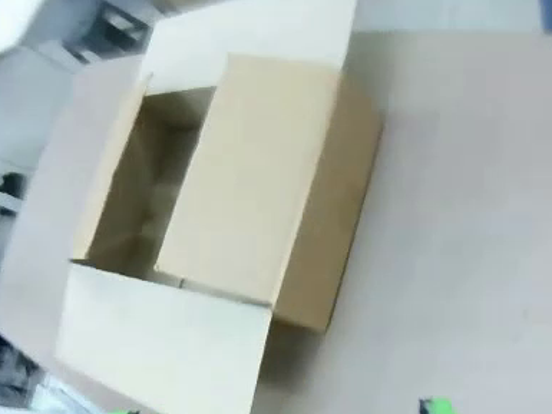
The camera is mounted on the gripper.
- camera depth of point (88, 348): 595mm
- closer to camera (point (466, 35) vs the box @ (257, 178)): The box @ (257, 178)
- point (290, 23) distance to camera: 576mm
